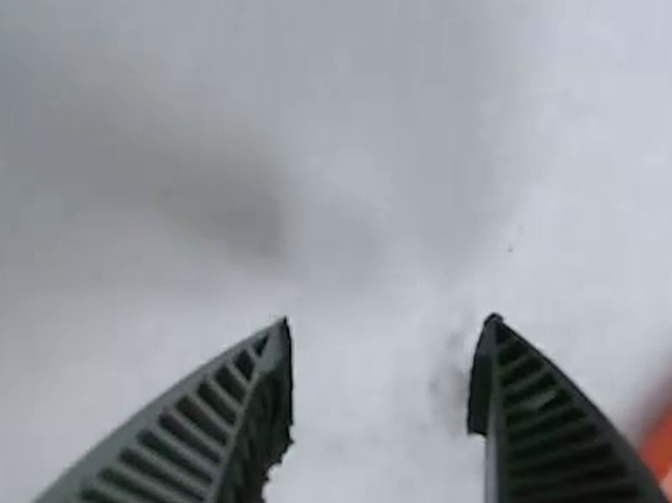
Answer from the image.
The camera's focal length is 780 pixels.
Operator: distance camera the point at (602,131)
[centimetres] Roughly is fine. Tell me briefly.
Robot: The range from the camera to the point at (602,131) is 14 cm.
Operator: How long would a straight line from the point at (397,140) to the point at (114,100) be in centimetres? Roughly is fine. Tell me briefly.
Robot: The distance from the point at (397,140) to the point at (114,100) is 5 cm.
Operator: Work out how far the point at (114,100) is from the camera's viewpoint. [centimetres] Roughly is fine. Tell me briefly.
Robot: Measured from the camera, the point at (114,100) is 13 cm away.
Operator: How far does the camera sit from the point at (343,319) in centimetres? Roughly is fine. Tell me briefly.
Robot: The distance between the lens and the point at (343,319) is 14 cm.
